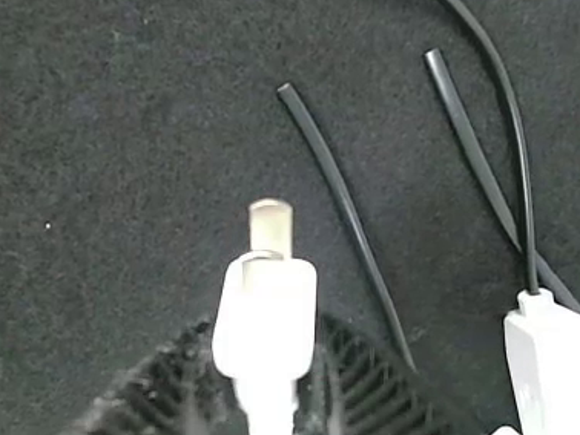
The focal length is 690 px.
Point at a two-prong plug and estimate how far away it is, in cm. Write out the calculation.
Pixel: (267, 297)
Opposite edges: (215, 328), (313, 341)
Size in the image = sqrt((313 - 215)^2 + (341 - 328)^2) = 99 px
True size: about 1.7 cm
Distance from the camera = focal length * true size / size in the image = 690 * 1.7 / 99 = 11.8 cm
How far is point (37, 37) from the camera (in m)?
0.180
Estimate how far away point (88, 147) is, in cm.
18.9
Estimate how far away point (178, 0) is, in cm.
18.5
